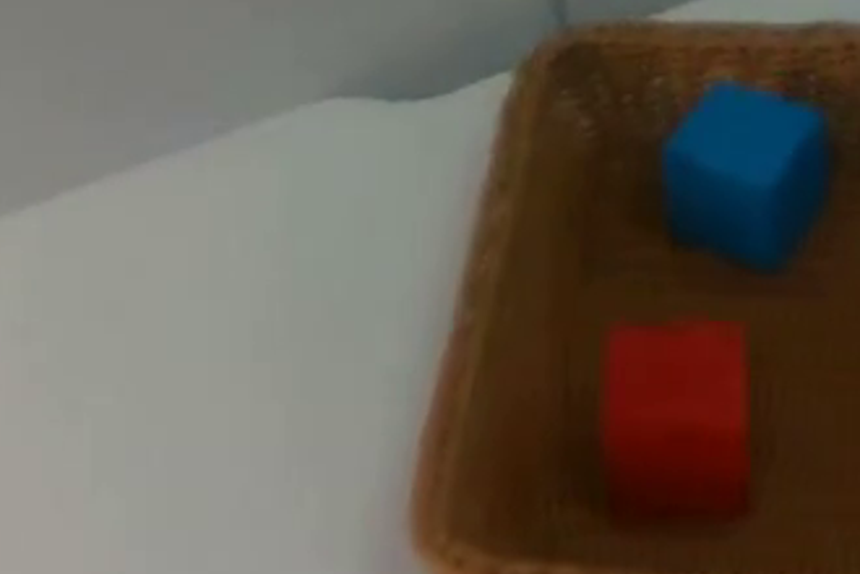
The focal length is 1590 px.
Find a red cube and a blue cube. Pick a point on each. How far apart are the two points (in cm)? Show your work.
Red cube: pixel (673, 379), depth: about 54.9 cm
Blue cube: pixel (749, 160), depth: about 62.4 cm
Gap across the image: about 8.7 cm
Depth gap = 62.4 - 54.9 = 7.5 cm
Straight-line distance = sqrt(gap across the image^2 + depth gap^2) = sqrt(8.7^2 + 7.5^2) = 11.5 cm
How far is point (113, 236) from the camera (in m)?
0.720
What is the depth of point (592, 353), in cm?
63.1
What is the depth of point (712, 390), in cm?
54.5
